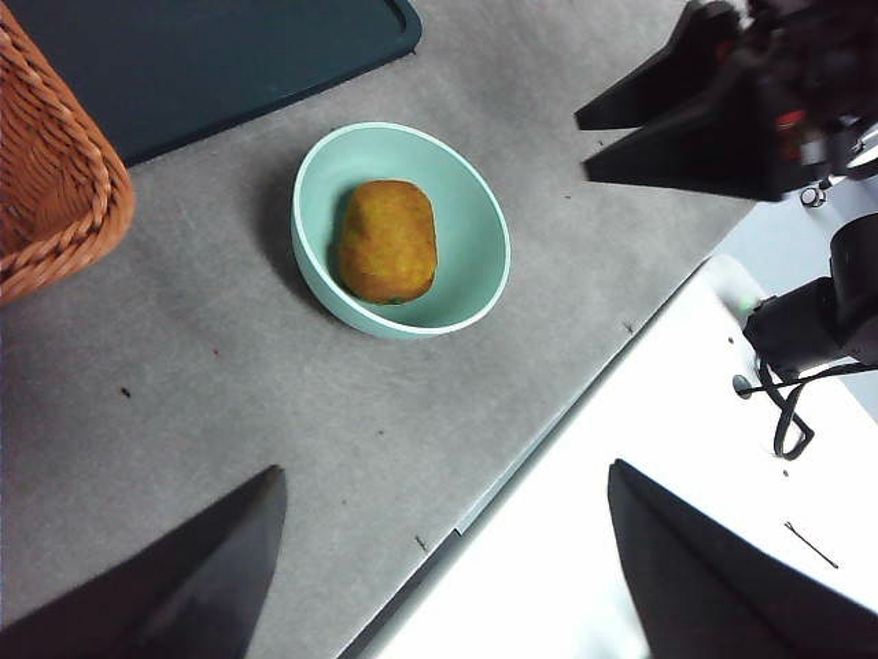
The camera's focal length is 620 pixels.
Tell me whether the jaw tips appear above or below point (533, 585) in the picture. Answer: The jaw tips appear above point (533, 585) in the picture.
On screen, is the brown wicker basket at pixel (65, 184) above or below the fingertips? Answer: In the photo, the brown wicker basket at pixel (65, 184) is above the fingertips.
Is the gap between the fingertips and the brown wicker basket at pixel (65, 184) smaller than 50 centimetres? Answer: yes
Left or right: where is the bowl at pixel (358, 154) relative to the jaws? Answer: Left!
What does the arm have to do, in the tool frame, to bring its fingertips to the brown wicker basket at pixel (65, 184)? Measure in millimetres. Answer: The gripper should go 158 millimetres to the left, 37 millimetres up and 155 millimetres forward.
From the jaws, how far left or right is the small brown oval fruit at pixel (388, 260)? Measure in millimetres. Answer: My estimate is 33 millimetres to the left.
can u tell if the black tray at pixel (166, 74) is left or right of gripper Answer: Hmm, left.
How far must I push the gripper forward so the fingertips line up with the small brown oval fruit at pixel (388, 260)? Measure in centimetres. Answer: 21.4 centimetres.
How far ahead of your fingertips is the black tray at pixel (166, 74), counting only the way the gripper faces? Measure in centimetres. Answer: 26.2 centimetres in the pointing direction.
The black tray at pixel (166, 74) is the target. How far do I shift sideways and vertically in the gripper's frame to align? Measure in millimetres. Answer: Aligning the claw with the black tray at pixel (166, 74) in gripper coordinates takes 155 millimetres to the left and 82 millimetres up.
